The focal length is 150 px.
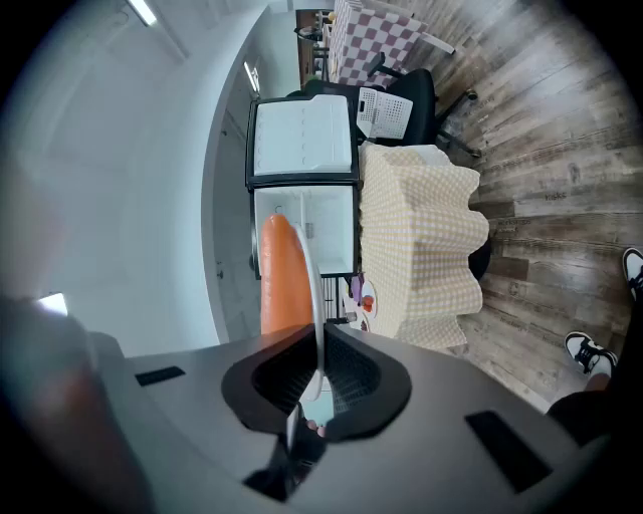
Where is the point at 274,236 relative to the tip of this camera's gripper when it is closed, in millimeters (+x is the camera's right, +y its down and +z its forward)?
(-30, -66, 7)

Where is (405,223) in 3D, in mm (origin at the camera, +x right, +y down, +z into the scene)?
(179, -66, 304)

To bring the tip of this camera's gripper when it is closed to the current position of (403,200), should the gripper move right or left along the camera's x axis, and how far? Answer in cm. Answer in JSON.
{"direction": "right", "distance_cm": 18.5}

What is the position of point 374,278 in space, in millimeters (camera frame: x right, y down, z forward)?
(173, 84, 497)

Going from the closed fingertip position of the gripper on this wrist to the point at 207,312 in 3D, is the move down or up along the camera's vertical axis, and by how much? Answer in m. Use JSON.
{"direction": "down", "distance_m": 0.559}

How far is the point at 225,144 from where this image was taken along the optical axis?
2.189 metres

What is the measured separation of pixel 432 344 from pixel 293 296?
49.8 cm

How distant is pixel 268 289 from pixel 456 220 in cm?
39.3

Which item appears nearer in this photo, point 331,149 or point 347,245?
point 331,149

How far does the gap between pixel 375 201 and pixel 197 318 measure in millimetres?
1959

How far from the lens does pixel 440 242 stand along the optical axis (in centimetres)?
28.5

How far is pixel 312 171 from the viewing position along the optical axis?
1.645ft

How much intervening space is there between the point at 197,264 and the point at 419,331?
5.724ft

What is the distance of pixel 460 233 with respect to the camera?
0.891 feet

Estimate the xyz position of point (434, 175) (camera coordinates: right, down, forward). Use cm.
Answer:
(28.9, -20.5, 31.7)

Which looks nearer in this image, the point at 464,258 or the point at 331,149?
the point at 464,258

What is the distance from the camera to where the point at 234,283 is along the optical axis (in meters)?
2.827

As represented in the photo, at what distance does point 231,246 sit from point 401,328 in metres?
3.158

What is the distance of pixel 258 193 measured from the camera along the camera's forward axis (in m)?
0.541

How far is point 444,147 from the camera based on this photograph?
0.708m

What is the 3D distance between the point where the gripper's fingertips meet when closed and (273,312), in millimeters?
33

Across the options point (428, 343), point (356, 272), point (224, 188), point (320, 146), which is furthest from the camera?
point (224, 188)

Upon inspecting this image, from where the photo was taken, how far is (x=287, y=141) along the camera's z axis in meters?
0.466

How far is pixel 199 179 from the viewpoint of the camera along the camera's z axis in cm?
114.8

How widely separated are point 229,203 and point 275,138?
9.136 ft

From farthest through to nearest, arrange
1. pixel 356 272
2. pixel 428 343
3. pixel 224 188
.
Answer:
1. pixel 224 188
2. pixel 356 272
3. pixel 428 343

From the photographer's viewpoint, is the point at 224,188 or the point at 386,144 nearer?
the point at 386,144
